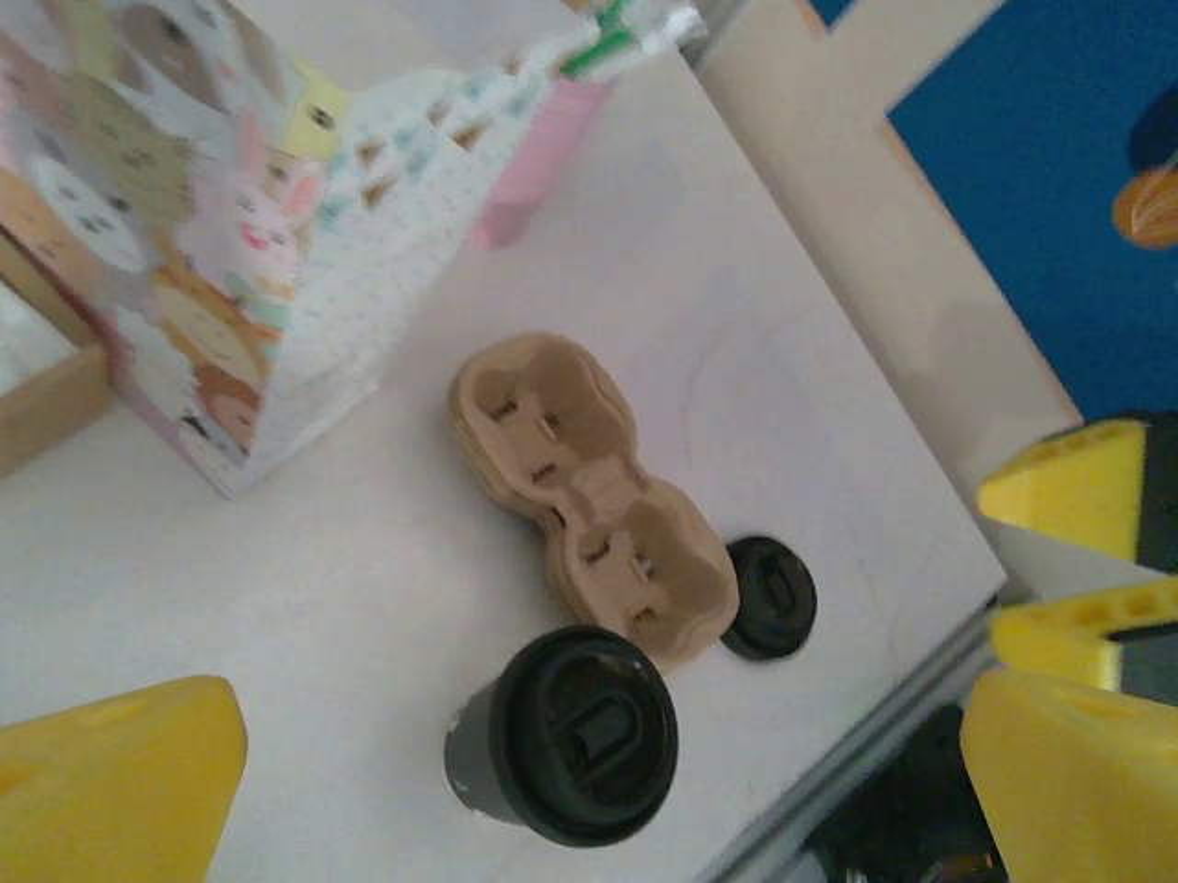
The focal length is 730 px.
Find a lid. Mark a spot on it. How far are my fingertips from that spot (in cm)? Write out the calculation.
Where the fingertips would meet: at (602, 709), depth ≈ 9.4 cm
Lid: at (779, 602), depth ≈ 50.0 cm
Forward = object depth - fingertip depth = 50.0 - 9.4 = 40.6 cm
Right of the fingertips ≈ 13.0 cm
Down from the fingertips ≈ 7.7 cm
Straight-line distance = √(forward² + right² + down²) = √(40.6² + 13.0² + 7.7²) = 43.3 cm
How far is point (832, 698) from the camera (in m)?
0.527
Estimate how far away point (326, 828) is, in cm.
33.8
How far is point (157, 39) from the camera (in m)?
0.190
